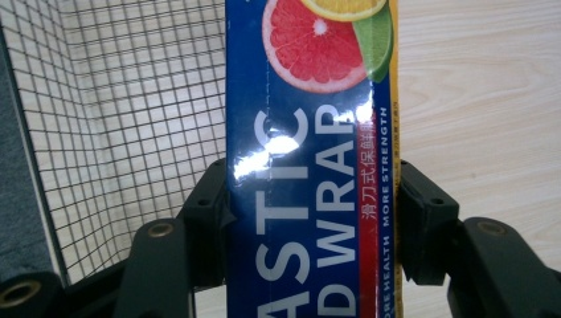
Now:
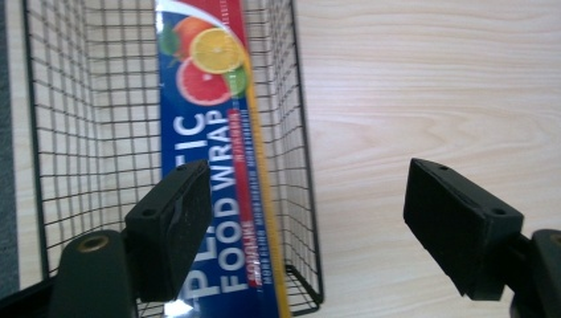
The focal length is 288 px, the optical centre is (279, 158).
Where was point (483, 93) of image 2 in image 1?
[469, 42]
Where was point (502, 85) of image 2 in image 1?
[490, 30]
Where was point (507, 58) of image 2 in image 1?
[496, 0]
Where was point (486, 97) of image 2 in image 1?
[472, 45]
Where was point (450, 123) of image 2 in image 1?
[433, 78]
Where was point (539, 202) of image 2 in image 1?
[535, 148]
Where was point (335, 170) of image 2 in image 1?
hidden
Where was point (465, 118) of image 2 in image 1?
[449, 71]
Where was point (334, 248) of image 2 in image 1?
hidden
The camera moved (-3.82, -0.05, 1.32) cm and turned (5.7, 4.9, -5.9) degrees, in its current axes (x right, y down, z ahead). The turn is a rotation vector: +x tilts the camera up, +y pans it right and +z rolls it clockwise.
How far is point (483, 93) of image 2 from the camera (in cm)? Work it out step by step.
Match in image 1: (469, 42)
Lens distortion: small
Without the rotation = (469, 42) rotated by (-5.7, -4.9, 5.9) degrees = (439, 96)
Shift in x = 439 - 483 = -44 px
Pixels from centre = 439 - 279 = 160 px
Depth = (focal length * move right - pixels from centre * move ahead) / shift = (288 * (-3.82) - 160 * 1.32) / (-44) = (-1100.16 - 211.2) / (-44) = -1311.36 / (-44) = 29.8 cm
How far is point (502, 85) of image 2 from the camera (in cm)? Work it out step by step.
Match in image 1: (490, 30)
Lens distortion: small
Without the rotation = (490, 30) rotated by (-5.7, -4.9, 5.9) degrees = (458, 88)
Shift in x = 458 - 502 = -44 px
Pixels from centre = 458 - 279 = 179 px
Depth = (focal length * move right - pixels from centre * move ahead) / shift = (288 * (-3.82) - 179 * 1.32) / (-44) = (-1100.16 - 236.28) / (-44) = -1336.44 / (-44) = 30.4 cm
